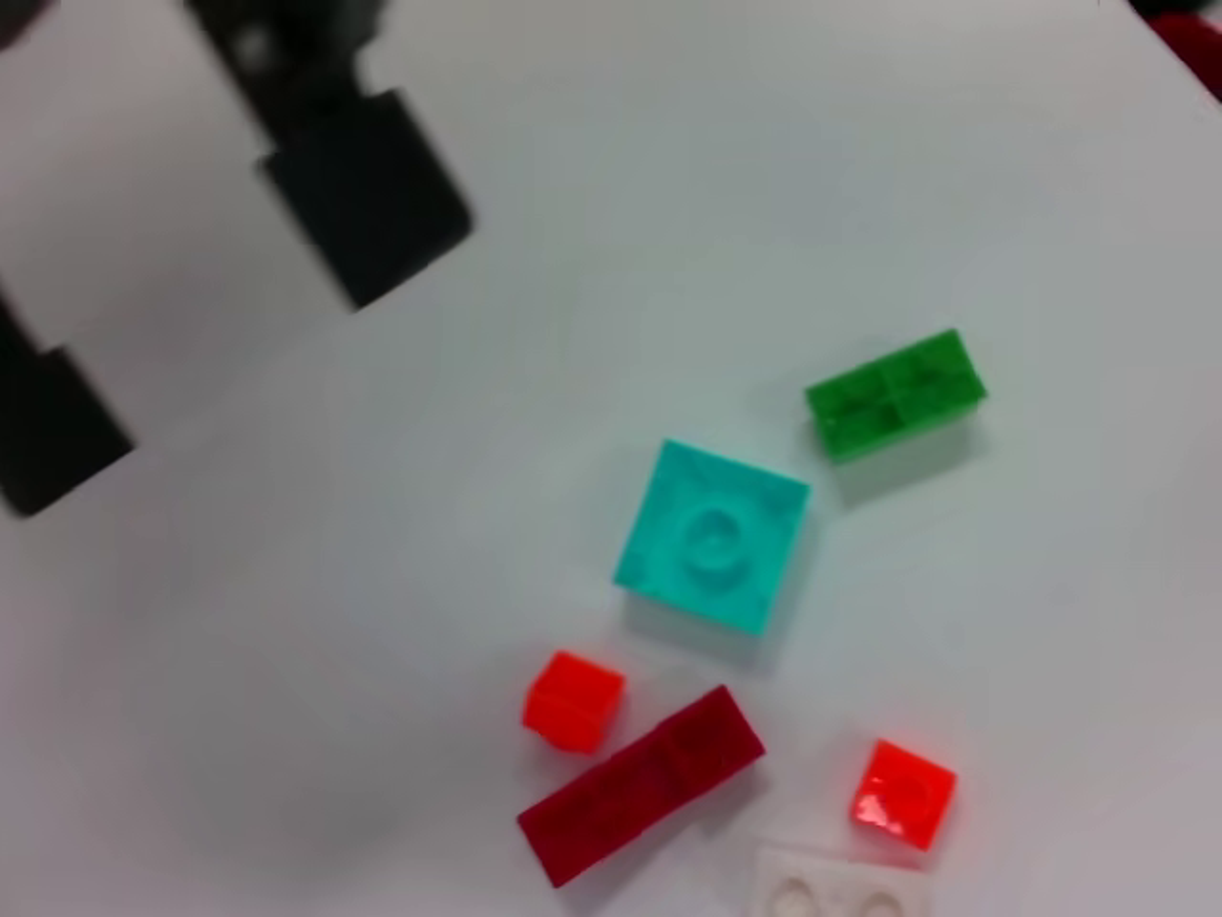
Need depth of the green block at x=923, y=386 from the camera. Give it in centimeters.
23.1 centimeters.

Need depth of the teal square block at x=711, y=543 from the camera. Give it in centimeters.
23.8 centimeters.

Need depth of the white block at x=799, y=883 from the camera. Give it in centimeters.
22.7 centimeters.

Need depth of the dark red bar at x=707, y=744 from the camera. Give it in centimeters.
22.6 centimeters.

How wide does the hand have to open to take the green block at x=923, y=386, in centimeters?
1.7 centimeters.

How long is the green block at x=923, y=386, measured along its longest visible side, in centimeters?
3.2 centimeters.

